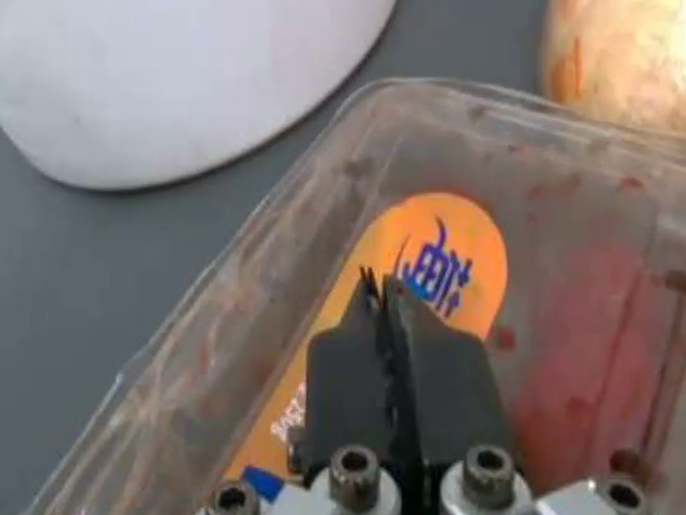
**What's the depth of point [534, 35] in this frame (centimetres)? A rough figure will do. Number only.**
23

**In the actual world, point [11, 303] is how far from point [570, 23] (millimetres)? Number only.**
193

